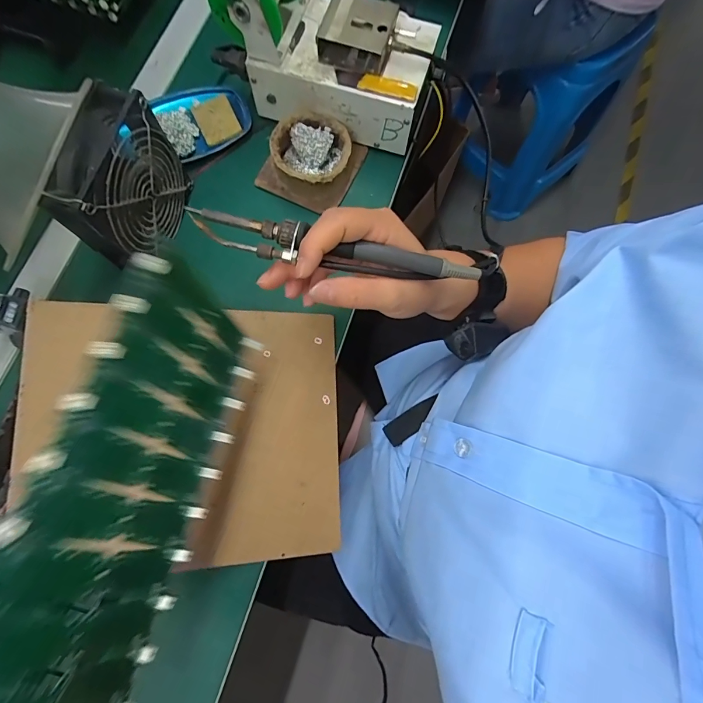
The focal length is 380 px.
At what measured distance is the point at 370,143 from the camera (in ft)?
1.416

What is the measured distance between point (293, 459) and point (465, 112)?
1355mm

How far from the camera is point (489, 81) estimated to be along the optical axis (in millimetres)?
1129

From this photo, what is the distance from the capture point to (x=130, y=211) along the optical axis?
1.095 ft

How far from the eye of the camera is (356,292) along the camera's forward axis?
0.864 ft

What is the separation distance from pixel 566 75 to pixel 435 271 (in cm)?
92.6

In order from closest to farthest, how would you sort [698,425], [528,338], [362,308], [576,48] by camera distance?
[698,425] → [528,338] → [362,308] → [576,48]

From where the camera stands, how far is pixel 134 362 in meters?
0.333

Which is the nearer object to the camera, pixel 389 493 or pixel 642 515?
pixel 642 515

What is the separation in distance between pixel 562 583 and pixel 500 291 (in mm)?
237

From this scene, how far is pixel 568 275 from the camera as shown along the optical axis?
0.348 metres

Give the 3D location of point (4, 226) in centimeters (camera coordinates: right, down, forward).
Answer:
(-27.6, -9.9, 30.4)

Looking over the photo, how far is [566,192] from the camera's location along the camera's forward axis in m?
1.502

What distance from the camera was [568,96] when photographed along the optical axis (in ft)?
3.018

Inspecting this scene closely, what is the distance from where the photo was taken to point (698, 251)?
19.0 centimetres

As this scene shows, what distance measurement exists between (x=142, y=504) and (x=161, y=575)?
5.6 centimetres

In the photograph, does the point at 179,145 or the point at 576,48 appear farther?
the point at 576,48

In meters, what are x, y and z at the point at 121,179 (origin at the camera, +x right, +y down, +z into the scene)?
(-0.189, -0.141, 0.314)

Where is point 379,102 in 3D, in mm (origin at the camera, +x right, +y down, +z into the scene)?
(28, -247, 380)

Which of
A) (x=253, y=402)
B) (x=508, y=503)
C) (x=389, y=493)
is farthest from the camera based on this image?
(x=389, y=493)

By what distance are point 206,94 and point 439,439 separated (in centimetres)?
46.1

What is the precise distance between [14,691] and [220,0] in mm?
487
